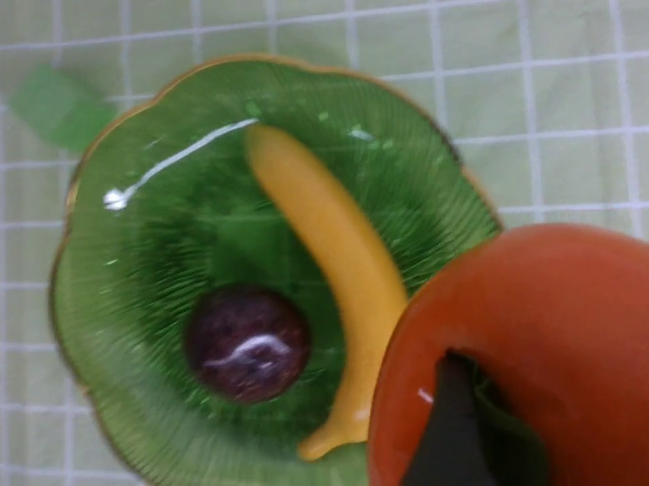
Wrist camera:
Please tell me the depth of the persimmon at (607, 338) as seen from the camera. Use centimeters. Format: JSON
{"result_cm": 9.1}
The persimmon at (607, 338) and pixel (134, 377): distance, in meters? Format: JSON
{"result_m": 0.321}
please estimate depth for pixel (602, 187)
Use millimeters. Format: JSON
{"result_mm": 315}
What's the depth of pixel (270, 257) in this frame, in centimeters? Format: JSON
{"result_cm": 36.3}
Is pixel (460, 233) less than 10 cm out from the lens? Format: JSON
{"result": false}
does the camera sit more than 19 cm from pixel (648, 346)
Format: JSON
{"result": false}
